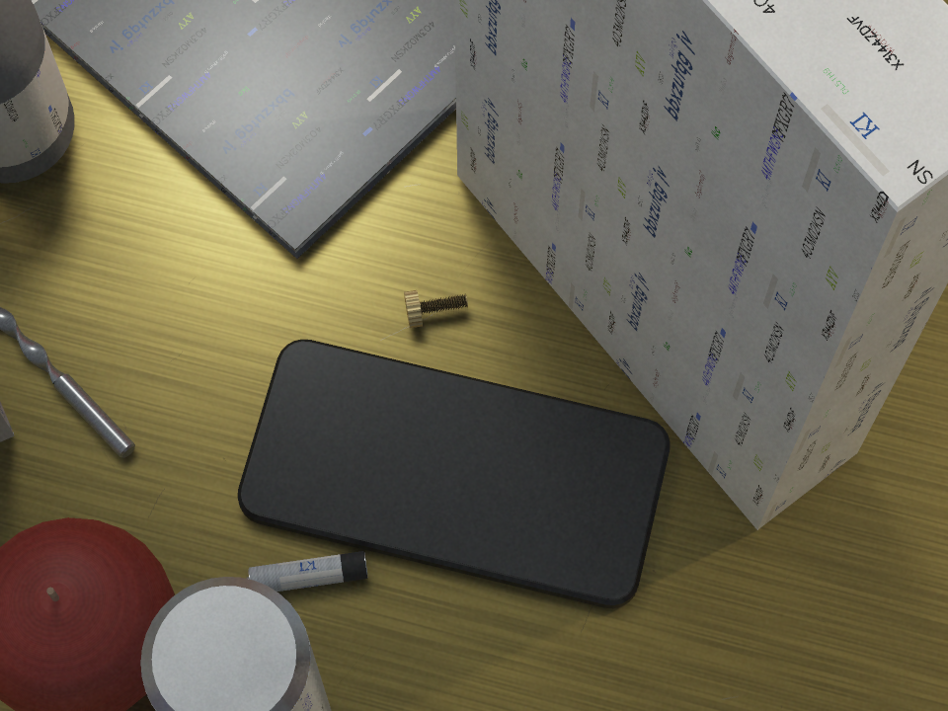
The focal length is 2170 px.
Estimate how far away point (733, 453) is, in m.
0.795
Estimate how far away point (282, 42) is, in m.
0.891
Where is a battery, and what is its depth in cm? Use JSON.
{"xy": [311, 572], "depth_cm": 81.3}
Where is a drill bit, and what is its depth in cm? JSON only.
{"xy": [69, 389], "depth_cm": 84.1}
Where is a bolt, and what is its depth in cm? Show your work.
Position in the image: (428, 306)
Edges: (407, 310), (466, 300)
Apparent span = sqrt((466 - 407)^2 + (310 - 300)^2) = 60 px
Physical span ≈ 2.4 cm
Distance = focal length * physical span / apparent span = 2170 * 2.4 / 60 = 86.8 cm
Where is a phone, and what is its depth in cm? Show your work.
Position in the image: (455, 473)
Edges: (258, 424), (653, 520)
Apparent span = sqrt((653 - 258)^2 + (520 - 424)^2) = 406 px
Physical span ≈ 15.6 cm
Distance = focal length * physical span / apparent span = 2170 * 15.6 / 406 = 83.4 cm
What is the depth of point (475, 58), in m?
0.768
